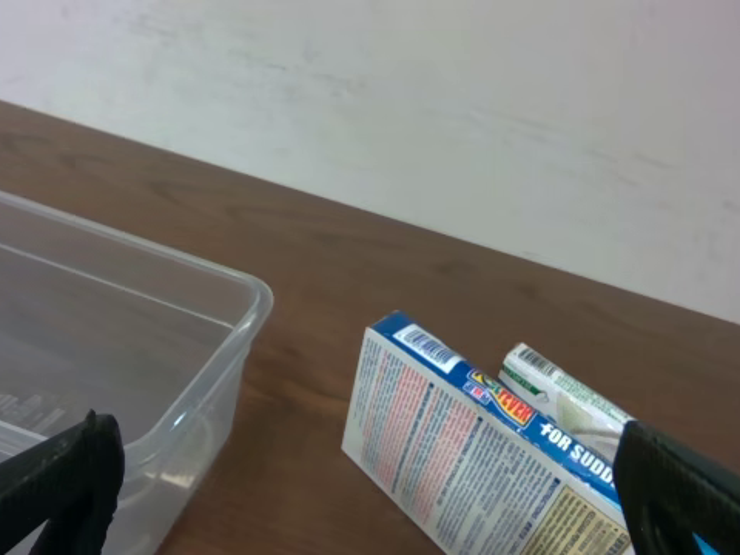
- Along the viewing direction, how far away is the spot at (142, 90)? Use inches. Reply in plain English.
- From the viewpoint of this photo, the spot at (142, 90) is 23.8 in away.
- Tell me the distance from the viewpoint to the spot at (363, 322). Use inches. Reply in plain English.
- The spot at (363, 322) sits 16.6 in from the camera.
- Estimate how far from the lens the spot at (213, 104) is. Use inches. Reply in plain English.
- Relative to the camera, the spot at (213, 104) sits at a depth of 23.4 in.
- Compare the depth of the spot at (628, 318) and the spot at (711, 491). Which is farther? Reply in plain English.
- In this photo, of the spot at (628, 318) and the spot at (711, 491), the more distant one is the spot at (628, 318).
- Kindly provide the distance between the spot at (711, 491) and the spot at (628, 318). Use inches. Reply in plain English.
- The distance of the spot at (711, 491) from the spot at (628, 318) is about 20.5 in.
